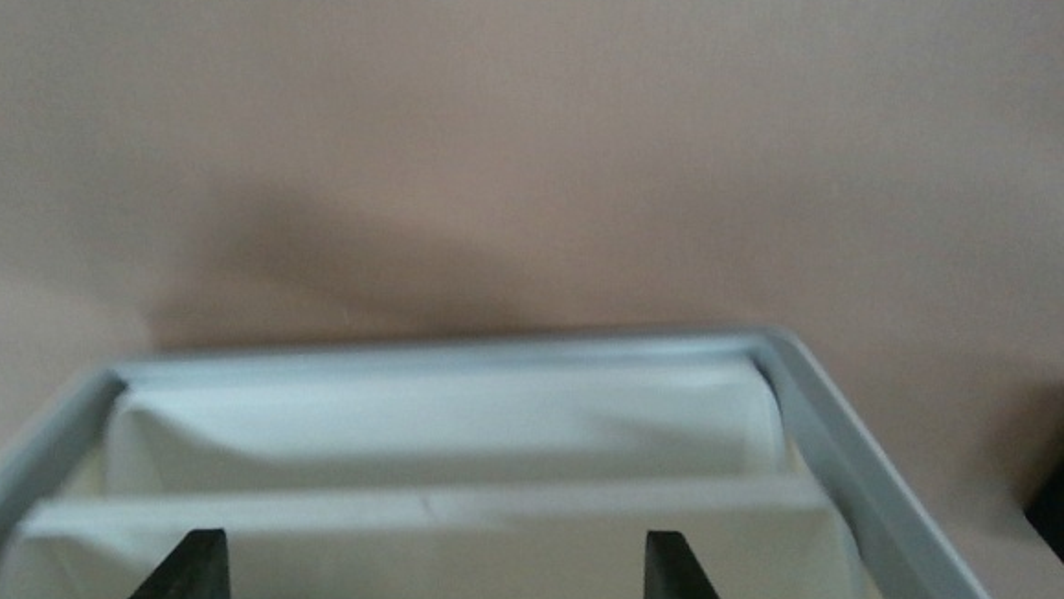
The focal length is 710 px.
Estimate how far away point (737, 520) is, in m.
0.21
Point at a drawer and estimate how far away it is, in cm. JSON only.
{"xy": [440, 443], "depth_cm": 29.6}
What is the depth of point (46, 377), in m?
0.32
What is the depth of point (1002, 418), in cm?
29.8
